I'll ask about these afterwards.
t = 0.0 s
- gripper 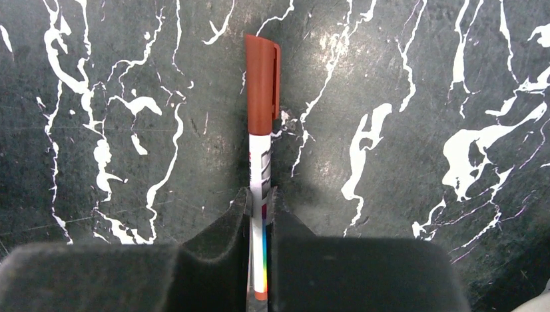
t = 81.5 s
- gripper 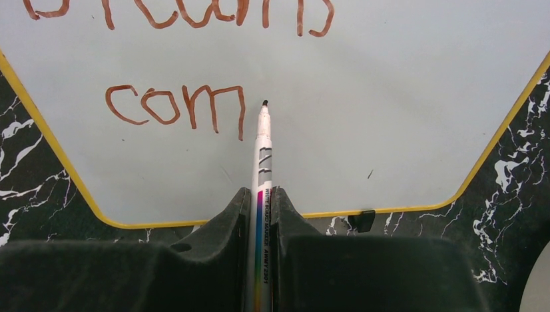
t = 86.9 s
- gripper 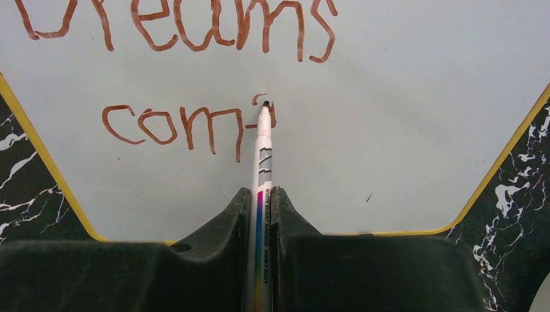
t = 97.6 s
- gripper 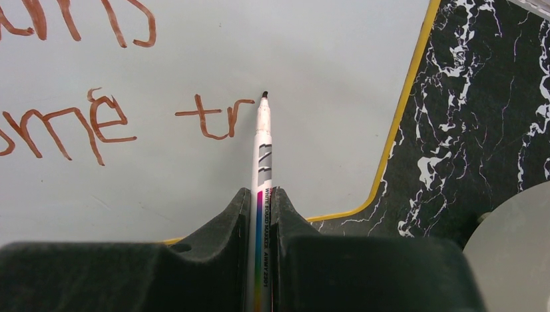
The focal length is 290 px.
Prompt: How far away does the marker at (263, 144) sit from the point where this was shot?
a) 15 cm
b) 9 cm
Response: a

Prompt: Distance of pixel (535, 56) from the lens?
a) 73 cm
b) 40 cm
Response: b

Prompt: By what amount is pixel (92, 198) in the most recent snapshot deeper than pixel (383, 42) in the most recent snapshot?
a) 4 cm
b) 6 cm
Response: a

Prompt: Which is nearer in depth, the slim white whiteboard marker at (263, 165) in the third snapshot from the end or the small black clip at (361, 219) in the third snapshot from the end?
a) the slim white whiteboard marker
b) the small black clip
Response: a

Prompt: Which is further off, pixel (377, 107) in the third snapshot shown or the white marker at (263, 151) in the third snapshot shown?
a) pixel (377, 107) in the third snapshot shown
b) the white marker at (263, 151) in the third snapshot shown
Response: a

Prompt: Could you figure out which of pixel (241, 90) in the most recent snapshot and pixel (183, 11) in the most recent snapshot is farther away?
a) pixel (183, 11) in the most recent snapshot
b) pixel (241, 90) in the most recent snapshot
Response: b

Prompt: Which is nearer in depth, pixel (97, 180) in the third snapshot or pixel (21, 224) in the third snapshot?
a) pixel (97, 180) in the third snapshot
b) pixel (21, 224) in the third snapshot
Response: a

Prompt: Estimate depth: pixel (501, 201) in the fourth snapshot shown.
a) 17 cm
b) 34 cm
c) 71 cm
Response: b

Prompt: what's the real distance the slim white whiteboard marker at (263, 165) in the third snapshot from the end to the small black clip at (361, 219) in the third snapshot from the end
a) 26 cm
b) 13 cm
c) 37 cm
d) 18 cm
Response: d

